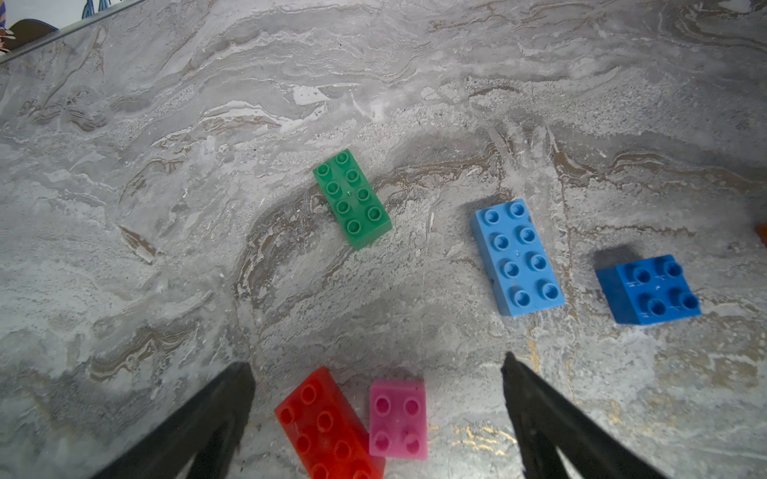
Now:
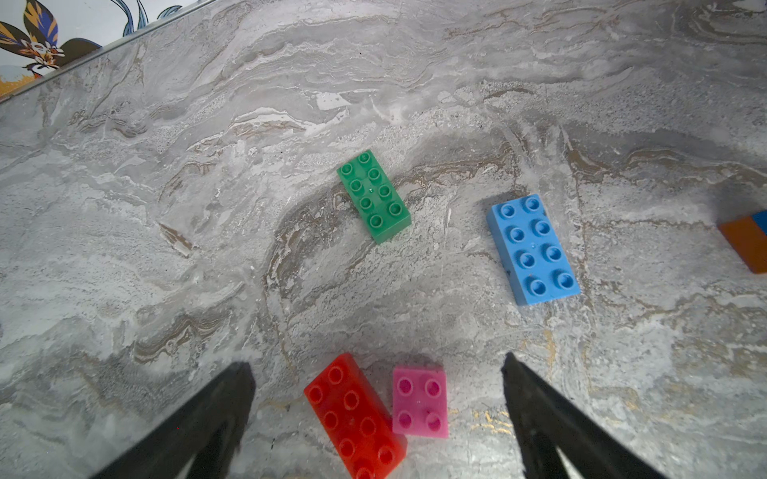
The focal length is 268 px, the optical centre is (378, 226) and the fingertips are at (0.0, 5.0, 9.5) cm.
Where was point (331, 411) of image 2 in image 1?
[303, 433]
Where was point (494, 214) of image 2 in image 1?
[478, 220]
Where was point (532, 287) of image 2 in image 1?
[516, 298]
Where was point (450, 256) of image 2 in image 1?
[432, 262]
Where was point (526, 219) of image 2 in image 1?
[510, 226]
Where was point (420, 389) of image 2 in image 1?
[398, 408]
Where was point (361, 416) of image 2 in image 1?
[335, 439]
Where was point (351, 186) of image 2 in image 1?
[328, 188]
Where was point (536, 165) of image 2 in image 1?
[521, 167]
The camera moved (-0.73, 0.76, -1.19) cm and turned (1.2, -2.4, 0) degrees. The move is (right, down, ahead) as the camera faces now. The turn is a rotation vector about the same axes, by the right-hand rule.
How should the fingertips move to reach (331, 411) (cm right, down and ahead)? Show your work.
In image 1: (303, 433)
Lens distortion: small
With the camera's turn undone = (303, 433) rotated by (-1.2, 2.4, 0) degrees = (314, 440)
Shift in y = 440 - 411 = 29 px
Pixels from centre = 440 - 226 = 214 px
Depth = (focal length * move down - pixels from centre * move ahead) / shift = (268 * 0.76 - 214 * (-1.19)) / 29 = (203.68 - (-254.66)) / 29 = 458.34 / 29 = 15.8 cm
Right of the camera ~ -2.8 cm
Down from the camera ~ 10.2 cm
From the fingertips = (right, down, depth) - fingertips = (-2.8, 10.2, 15.8) - (0.0, 5.0, 9.5) = (-2.8, 5.2, 6.3) cm
If I closed now, would that point be between the fingertips? no
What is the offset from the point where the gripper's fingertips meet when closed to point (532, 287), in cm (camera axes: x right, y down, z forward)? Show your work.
In image 1: (516, 298)
Lens distortion: small
With the camera's turn undone = (516, 298) rotated by (-1.2, 2.4, 0) degrees = (531, 306)
Shift in y = 306 - 287 = 19 px
Pixels from centre = 306 - 226 = 80 px
Depth = (focal length * move down - pixels from centre * move ahead) / shift = (268 * 0.76 - 80 * (-1.19)) / 19 = (203.68 - (-95.2)) / 19 = 298.88 / 19 = 15.7 cm
Right of the camera ~ 9.0 cm
Down from the camera ~ 3.3 cm
From the fingertips = (right, down, depth) - fingertips = (9.0, 3.3, 15.7) - (0.0, 5.0, 9.5) = (9.0, -1.7, 6.2) cm
If I closed now, would that point be between the fingertips? no
